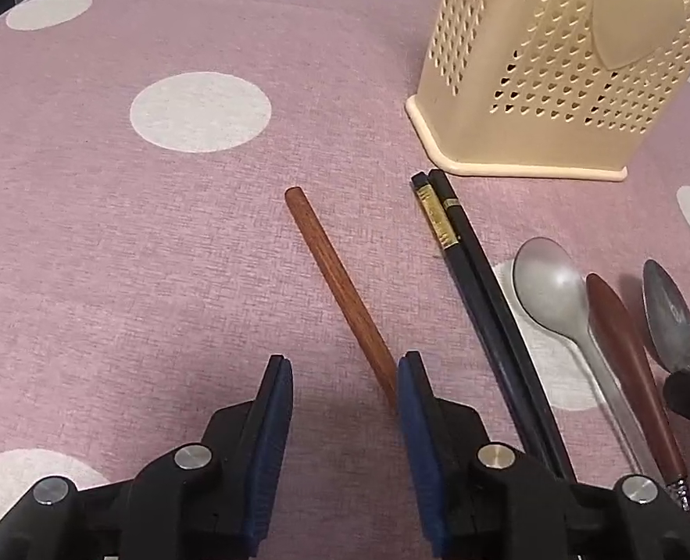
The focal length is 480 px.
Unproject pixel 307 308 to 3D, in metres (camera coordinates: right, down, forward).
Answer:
(-0.013, 0.010, 0.161)

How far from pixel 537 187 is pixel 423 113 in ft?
0.225

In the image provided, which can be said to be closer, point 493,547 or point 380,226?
point 493,547

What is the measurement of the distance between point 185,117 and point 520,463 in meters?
0.201

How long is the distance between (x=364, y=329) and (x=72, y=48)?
9.65 inches

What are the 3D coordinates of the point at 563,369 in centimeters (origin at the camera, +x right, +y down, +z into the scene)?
(8.1, 3.4, 16.3)

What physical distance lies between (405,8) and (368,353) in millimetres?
300

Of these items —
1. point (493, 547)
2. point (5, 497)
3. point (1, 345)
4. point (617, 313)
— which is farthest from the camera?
point (617, 313)

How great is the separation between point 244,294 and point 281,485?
0.213ft

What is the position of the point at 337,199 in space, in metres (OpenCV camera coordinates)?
(-0.003, -0.033, 0.193)

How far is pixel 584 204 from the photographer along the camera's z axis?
0.734 feet

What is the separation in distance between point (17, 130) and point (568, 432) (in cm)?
27.1

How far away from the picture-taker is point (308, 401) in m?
0.142

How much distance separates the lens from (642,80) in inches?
7.27

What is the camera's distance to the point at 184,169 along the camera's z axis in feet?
0.618

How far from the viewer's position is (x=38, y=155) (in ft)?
0.589

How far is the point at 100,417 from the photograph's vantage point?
4.93 inches

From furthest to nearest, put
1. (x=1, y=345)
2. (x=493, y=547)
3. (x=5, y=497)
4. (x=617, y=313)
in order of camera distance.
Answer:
(x=617, y=313) → (x=1, y=345) → (x=5, y=497) → (x=493, y=547)

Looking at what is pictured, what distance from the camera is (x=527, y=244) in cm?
17.6

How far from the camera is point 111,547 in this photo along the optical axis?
67mm

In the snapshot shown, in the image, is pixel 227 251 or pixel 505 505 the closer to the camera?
pixel 505 505

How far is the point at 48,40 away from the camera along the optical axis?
0.776ft

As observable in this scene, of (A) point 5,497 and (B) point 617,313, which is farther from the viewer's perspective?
(B) point 617,313
